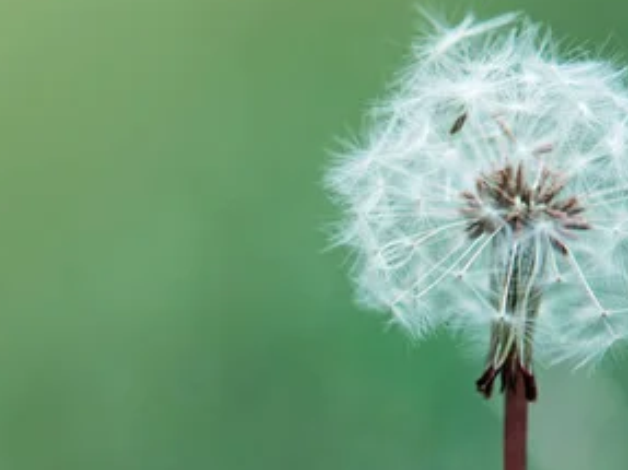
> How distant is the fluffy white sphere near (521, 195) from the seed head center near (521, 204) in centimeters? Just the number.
0.1
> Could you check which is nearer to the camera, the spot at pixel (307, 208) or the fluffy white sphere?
fluffy white sphere
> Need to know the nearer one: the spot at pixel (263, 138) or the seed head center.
seed head center
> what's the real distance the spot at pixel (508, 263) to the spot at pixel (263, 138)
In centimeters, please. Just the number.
7.6
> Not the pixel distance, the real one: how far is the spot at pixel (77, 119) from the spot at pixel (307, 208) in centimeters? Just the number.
3.8
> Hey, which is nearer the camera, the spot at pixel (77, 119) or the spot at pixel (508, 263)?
spot at pixel (508, 263)
